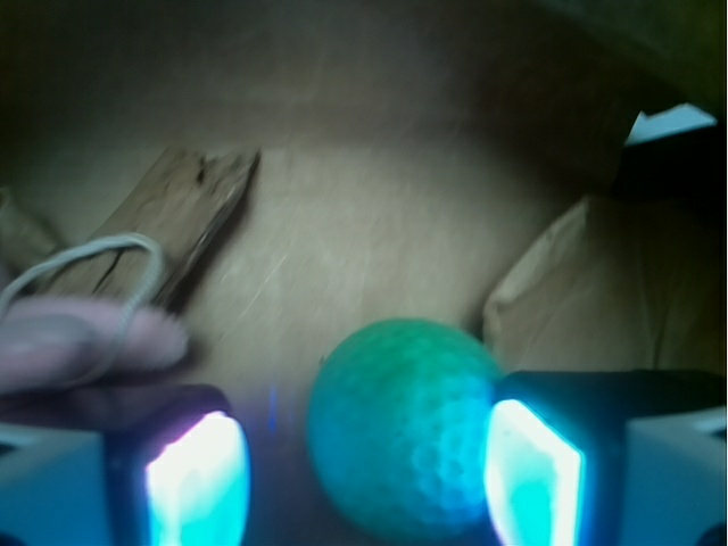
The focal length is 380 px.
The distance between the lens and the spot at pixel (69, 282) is 6.6cm.
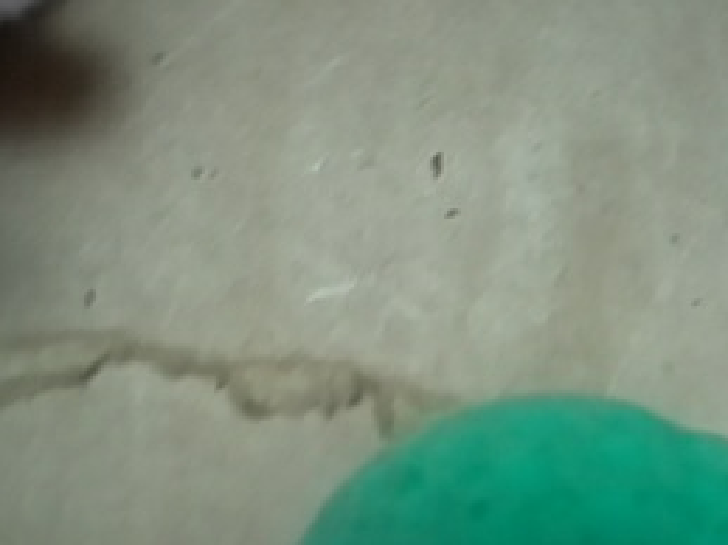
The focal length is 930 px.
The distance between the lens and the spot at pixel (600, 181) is 7.5cm.
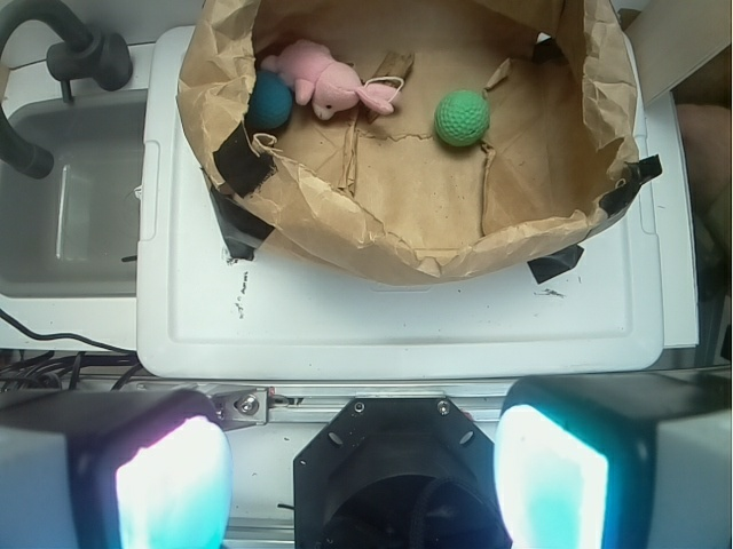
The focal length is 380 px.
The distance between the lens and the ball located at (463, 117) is 26.2cm.
